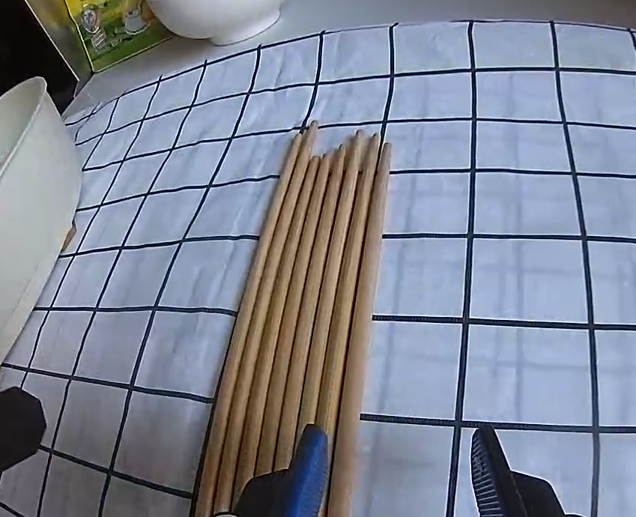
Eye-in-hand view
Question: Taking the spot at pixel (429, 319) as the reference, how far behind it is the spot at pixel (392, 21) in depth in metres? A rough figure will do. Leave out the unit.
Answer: 0.16

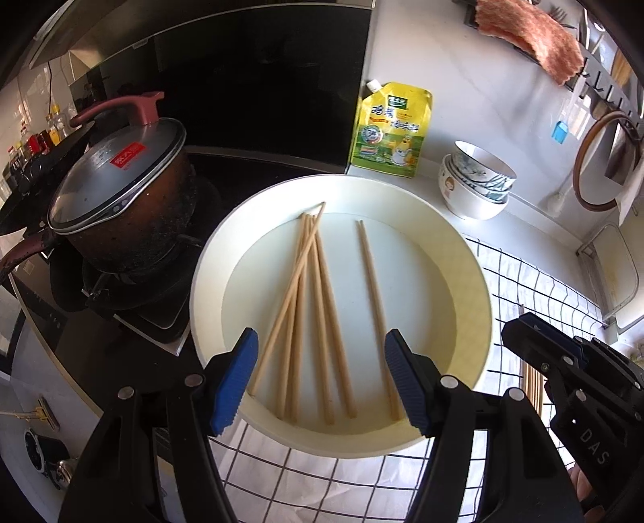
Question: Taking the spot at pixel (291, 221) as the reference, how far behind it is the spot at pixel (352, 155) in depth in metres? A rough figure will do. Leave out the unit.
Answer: 0.11

